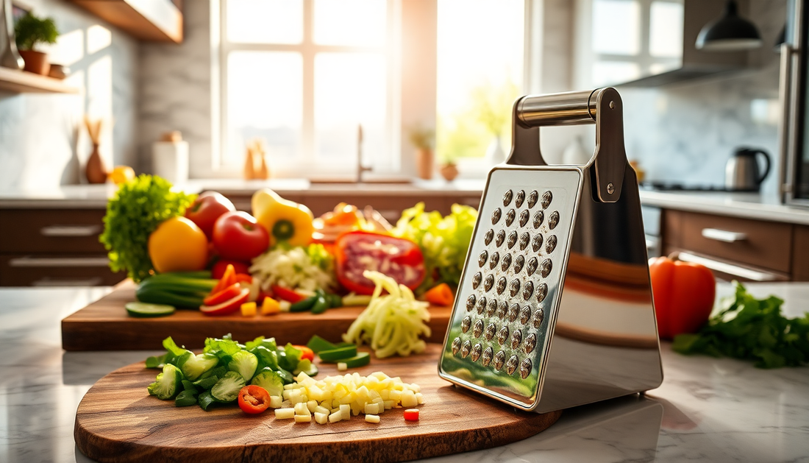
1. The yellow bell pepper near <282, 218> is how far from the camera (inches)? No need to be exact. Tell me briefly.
I'd estimate 47in.
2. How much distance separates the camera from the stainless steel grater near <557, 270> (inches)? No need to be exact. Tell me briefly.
The stainless steel grater near <557, 270> sits about 30in away.
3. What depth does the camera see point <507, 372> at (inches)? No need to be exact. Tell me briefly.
Its depth is about 30in.
